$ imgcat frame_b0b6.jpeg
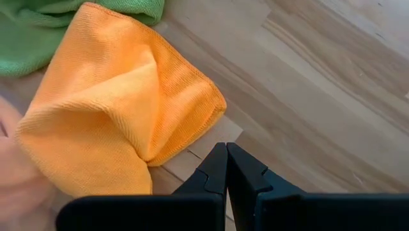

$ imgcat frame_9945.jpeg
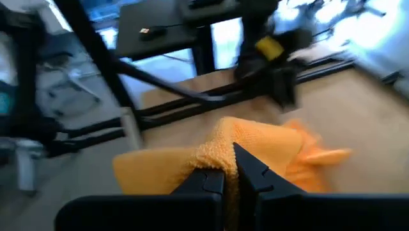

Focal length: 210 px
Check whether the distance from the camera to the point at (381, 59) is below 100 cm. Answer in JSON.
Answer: {"answer": true}
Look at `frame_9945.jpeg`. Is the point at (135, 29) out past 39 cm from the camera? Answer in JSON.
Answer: {"answer": true}
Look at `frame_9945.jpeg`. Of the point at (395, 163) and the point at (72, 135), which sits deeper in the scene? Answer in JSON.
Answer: {"answer": "point at (72, 135)"}
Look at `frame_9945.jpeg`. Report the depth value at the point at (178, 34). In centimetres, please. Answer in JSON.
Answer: {"answer_cm": 89.5}
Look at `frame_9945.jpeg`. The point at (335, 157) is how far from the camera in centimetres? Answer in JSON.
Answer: {"answer_cm": 45.8}
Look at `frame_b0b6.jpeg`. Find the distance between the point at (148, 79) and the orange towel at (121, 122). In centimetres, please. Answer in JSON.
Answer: {"answer_cm": 5.4}
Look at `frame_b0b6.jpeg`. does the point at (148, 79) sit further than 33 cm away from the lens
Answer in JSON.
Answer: {"answer": false}
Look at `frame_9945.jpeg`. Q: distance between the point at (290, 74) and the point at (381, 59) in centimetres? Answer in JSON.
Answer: {"answer_cm": 55.4}
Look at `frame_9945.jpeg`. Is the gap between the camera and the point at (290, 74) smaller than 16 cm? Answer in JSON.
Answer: {"answer": false}
